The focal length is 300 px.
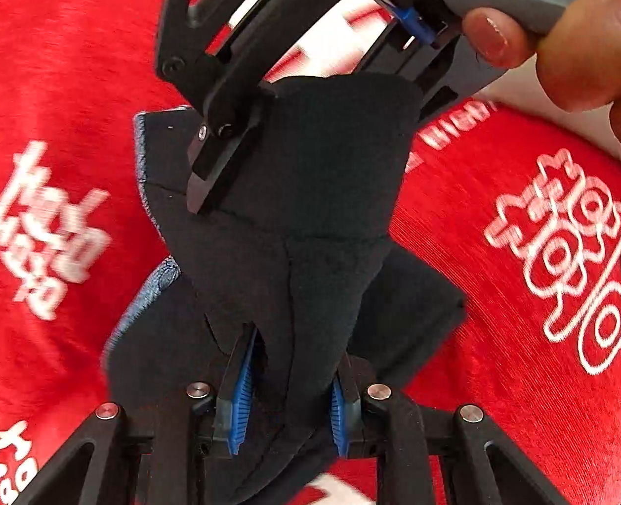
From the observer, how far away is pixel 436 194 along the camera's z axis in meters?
0.261

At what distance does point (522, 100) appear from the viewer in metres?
0.269

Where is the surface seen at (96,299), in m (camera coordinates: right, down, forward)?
(-0.220, 0.050, 0.256)

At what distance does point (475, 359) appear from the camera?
174mm

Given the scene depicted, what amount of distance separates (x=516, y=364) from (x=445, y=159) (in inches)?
8.14

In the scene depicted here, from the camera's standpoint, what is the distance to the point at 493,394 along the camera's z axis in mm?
156

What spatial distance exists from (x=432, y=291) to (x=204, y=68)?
18.1cm

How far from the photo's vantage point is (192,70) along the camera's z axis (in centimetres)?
6.6

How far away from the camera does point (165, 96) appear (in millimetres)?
203

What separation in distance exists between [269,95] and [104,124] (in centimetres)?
20.6

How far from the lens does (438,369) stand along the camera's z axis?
182 mm

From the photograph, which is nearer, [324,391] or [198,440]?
[198,440]

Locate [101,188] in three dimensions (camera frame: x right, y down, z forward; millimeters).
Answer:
(-178, -55, 212)

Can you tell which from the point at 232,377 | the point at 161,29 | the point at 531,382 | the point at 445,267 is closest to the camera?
the point at 161,29

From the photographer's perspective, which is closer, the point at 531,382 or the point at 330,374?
the point at 330,374

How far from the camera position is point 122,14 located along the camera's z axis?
0.154m

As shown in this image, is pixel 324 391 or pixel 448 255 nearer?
pixel 324 391

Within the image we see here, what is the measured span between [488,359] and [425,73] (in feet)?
0.574

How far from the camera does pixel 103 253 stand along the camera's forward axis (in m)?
0.237

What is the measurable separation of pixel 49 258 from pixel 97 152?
119 millimetres

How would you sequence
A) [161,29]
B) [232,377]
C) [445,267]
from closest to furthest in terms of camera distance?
[161,29], [232,377], [445,267]

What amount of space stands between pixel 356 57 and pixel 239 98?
0.794 ft

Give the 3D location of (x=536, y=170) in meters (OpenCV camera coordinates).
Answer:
(0.221, -0.078, 0.227)
